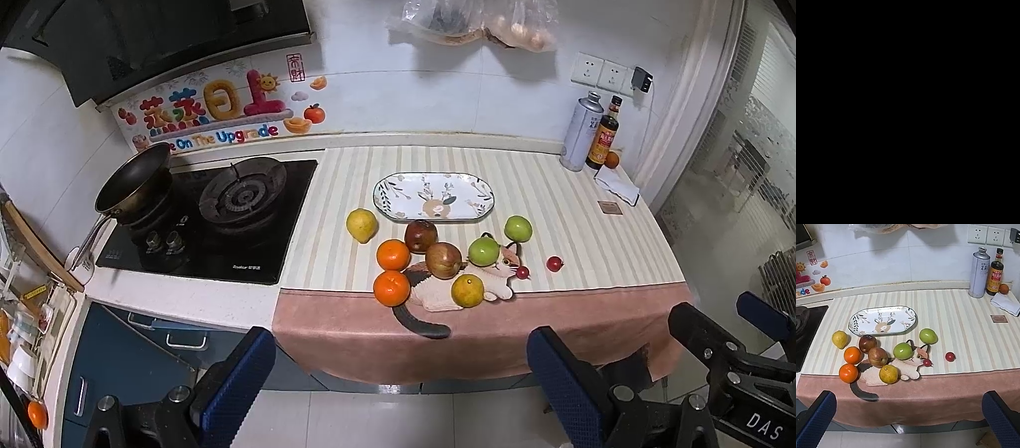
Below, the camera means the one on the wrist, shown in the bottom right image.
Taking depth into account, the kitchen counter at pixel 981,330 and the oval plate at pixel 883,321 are 407 mm apart.
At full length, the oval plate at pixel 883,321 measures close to 291 mm.
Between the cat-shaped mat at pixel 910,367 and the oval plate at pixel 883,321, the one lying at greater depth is the oval plate.
